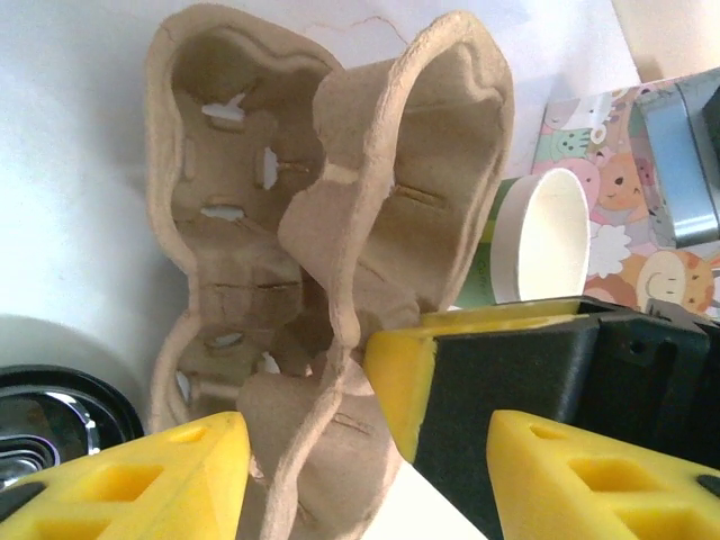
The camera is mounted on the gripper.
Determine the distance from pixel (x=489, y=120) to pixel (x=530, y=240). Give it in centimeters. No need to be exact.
13 centimeters
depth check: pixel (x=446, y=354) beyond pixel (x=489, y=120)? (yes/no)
no
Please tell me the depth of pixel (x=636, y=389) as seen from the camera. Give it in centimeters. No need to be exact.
9 centimeters
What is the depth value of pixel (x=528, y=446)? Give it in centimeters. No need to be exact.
7 centimeters
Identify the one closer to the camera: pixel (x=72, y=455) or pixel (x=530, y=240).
pixel (x=72, y=455)
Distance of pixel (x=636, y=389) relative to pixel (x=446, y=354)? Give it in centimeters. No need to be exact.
4 centimeters
